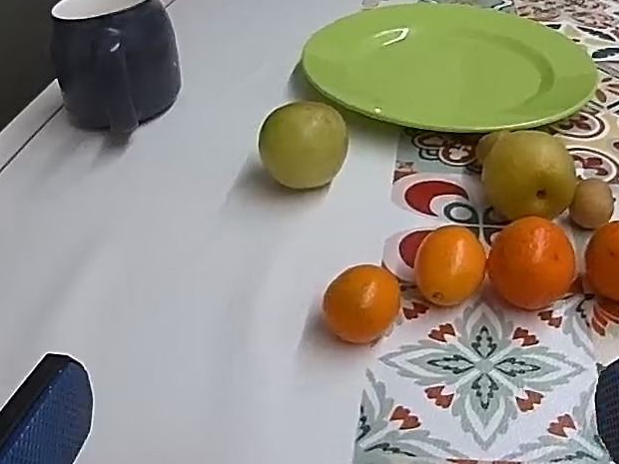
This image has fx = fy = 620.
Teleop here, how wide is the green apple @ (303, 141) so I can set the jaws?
4.8 cm.
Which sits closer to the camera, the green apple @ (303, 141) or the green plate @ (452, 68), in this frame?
The green apple.
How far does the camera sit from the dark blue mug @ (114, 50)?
35.3 cm.
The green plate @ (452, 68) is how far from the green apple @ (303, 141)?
18.7 cm.
